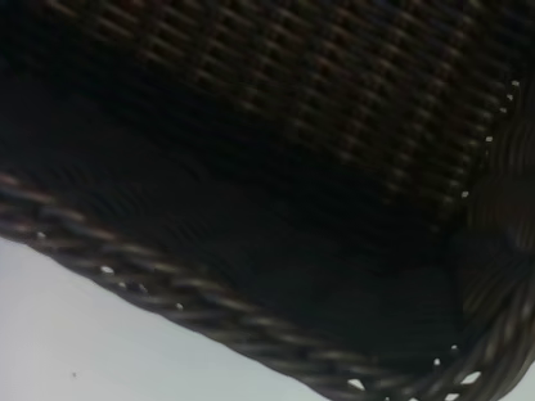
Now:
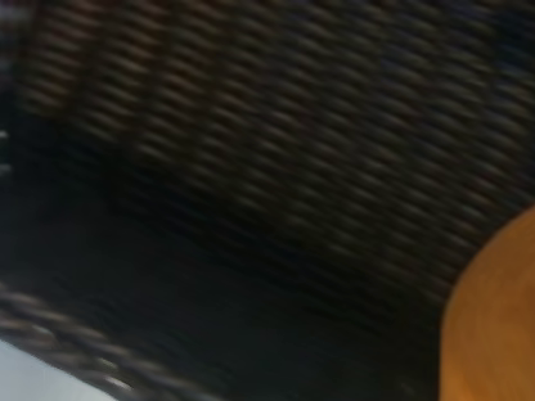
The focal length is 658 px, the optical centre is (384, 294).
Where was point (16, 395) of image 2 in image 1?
out of view
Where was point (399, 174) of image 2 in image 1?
[318, 27]
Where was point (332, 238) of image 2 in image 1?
[247, 97]
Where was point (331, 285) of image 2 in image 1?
[245, 149]
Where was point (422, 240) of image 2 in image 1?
[342, 101]
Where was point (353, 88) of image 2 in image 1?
out of view
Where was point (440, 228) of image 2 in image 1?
[361, 87]
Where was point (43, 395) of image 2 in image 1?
out of view
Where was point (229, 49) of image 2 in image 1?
out of view
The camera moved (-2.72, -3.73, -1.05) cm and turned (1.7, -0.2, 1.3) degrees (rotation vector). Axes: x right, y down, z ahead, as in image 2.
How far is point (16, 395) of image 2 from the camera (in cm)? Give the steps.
Same point in image 1: out of view, so can't triangulate
Depth by eye ≈ 25.9 cm
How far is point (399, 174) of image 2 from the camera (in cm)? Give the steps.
Same point in image 1: (318, 27)
Lens distortion: small
With the camera's turn undone = (318, 27) rotated by (-1.7, 0.2, -1.3) degrees = (315, 51)
Parallax in y = 51 - 174 = -123 px
Pixels from centre = 51 - 294 = -243 px
Depth = (focal length * move down - pixels from centre * move ahead) / parallax = (658 * (-3.73) - (-243) * (-1.05)) / (-123) = (-2454.34 - 255.15) / (-123) = -2709.49 / (-123) = 22.0 cm
